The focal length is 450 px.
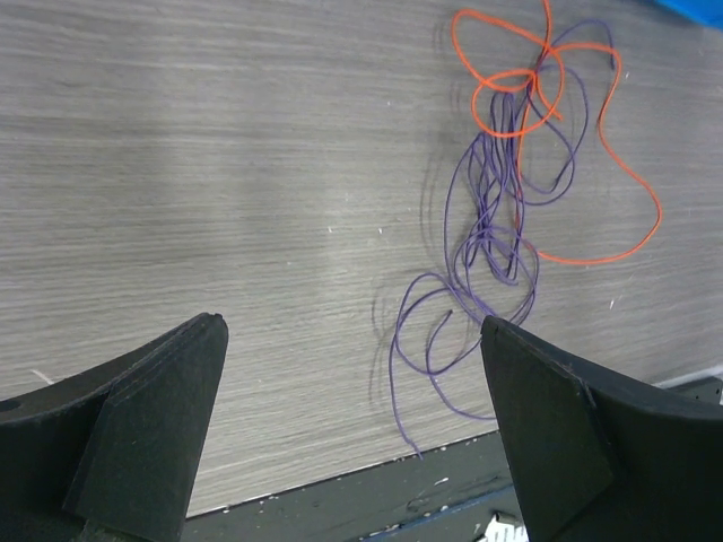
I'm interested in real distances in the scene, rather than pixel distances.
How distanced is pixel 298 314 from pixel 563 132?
0.793ft

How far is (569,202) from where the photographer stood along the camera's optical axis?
354mm

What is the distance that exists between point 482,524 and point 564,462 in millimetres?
346

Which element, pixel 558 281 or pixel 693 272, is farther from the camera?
pixel 693 272

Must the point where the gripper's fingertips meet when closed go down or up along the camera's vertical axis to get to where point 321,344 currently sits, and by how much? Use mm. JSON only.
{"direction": "down", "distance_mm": 28}

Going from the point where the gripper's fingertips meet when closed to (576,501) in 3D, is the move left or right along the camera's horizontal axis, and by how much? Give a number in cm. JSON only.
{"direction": "right", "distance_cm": 4.5}

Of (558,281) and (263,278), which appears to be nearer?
(263,278)

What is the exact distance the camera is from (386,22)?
260mm

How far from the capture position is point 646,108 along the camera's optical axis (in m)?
0.370

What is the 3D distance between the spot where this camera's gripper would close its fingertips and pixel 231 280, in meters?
0.127

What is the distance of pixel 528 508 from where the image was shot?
0.110 metres

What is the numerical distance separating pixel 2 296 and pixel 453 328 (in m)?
0.268

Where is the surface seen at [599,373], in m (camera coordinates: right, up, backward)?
(0.050, -0.021, -0.093)

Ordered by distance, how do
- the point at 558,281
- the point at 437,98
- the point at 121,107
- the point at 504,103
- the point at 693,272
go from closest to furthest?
the point at 121,107, the point at 437,98, the point at 504,103, the point at 558,281, the point at 693,272

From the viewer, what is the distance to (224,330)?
15.1cm

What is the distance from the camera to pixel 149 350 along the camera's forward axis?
0.348 feet

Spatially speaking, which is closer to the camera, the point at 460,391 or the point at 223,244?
the point at 223,244

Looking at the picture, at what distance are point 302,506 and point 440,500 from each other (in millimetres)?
120

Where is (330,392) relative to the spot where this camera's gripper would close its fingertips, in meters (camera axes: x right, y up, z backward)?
(-0.018, -0.061, -0.146)

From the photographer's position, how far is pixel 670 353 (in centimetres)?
46.0

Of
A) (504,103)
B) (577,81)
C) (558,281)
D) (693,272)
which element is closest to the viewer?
(504,103)

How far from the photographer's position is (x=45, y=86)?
0.653 feet

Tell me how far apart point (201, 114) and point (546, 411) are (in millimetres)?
213

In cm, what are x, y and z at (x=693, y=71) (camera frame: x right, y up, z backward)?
(29.0, 17.7, -38.5)

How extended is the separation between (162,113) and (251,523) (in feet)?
0.837

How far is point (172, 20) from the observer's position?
215 mm

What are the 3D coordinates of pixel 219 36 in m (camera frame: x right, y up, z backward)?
(-0.073, 0.121, -0.225)
